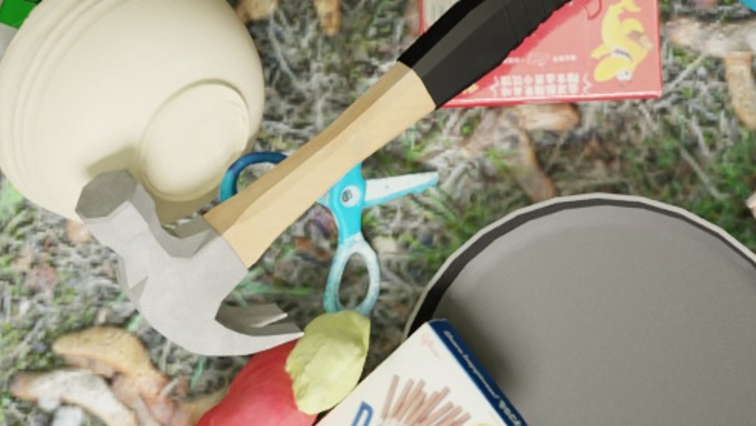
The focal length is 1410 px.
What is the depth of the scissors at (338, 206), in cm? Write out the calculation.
Edge pixels: (219, 185), (438, 183)
Real size across the view ≈ 11.8 cm
Size in the image = sqrt((438 - 219)^2 + (185 - 183)^2) = 219 px
Distance = focal length * real size / size in the image = 1410 * 11.8 / 219 = 76.0 cm
